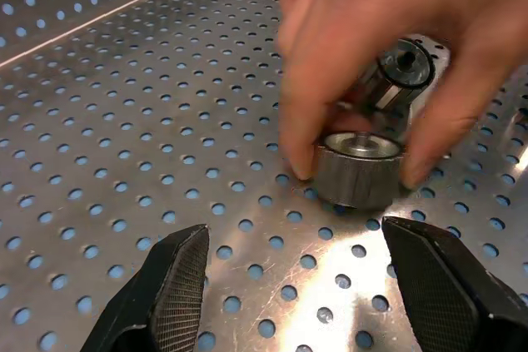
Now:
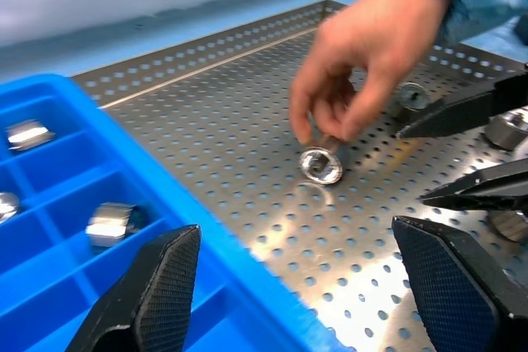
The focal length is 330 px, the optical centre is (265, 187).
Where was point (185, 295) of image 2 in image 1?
on the gripper
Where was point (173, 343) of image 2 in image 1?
on the gripper
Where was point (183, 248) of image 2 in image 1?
on the gripper
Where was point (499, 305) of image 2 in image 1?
on the gripper
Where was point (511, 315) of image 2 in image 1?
on the gripper
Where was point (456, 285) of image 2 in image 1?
on the gripper
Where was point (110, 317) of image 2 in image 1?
on the gripper
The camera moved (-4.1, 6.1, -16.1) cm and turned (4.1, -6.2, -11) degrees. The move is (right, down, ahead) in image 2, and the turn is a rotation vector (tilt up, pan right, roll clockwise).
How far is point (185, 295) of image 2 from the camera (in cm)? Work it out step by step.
In image 1: it moves with the camera, so can't triangulate
Depth ≈ 8.9 cm
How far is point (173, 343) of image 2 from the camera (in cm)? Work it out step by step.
In image 1: it moves with the camera, so can't triangulate
Depth ≈ 7.8 cm
